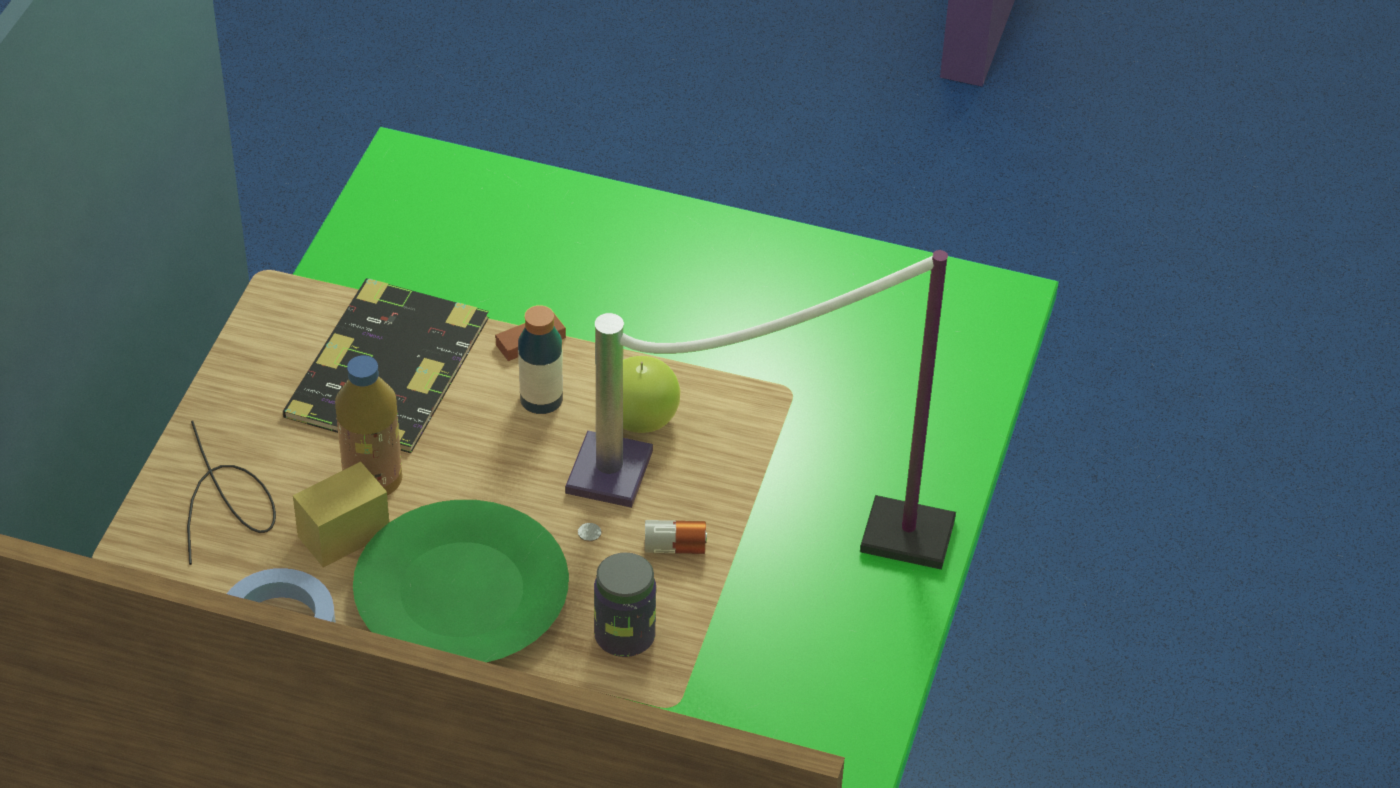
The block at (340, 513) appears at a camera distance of two hundred eighty centimetres.
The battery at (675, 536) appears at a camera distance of two hundred eighty-three centimetres.
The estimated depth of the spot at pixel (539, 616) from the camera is two hundred seventy-eight centimetres.
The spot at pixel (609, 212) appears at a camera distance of three hundred twenty centimetres.
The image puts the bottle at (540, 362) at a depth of two hundred ninety-three centimetres.
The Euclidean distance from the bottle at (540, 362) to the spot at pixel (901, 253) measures forty-seven centimetres.
